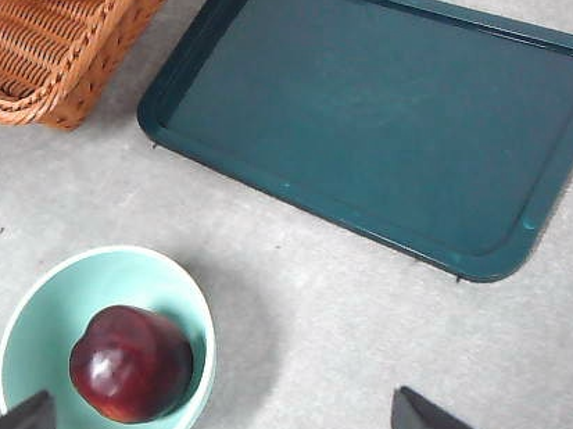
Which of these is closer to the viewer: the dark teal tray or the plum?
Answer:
the plum
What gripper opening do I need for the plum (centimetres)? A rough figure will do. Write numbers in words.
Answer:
six centimetres
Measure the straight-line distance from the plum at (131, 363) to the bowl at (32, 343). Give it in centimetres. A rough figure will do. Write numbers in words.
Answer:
seven centimetres
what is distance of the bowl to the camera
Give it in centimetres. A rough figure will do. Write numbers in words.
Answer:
thirty-four centimetres
